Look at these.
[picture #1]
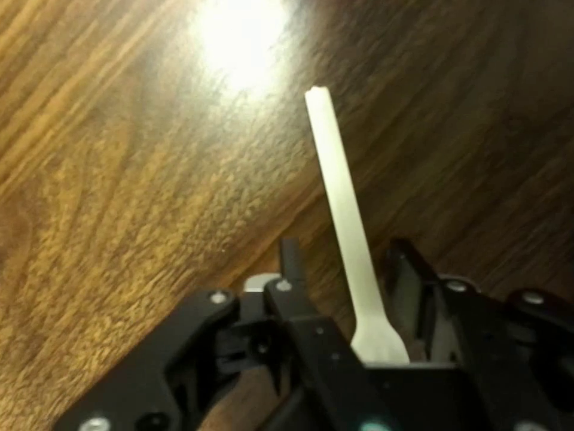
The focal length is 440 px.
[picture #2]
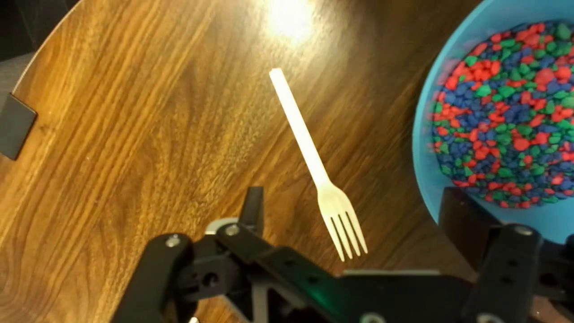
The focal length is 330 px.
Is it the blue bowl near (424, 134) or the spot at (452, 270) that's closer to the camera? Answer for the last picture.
The blue bowl near (424, 134)

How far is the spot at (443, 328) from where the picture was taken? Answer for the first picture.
12.0 centimetres

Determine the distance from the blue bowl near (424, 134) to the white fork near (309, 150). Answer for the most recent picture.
8.3 centimetres

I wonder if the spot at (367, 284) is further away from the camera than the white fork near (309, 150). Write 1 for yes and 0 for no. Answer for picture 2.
0

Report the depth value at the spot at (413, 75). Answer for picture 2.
23.1 centimetres

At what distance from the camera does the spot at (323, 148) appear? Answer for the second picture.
25.0 centimetres

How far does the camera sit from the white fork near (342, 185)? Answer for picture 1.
17.3 centimetres

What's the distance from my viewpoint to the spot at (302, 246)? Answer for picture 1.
17.8 centimetres

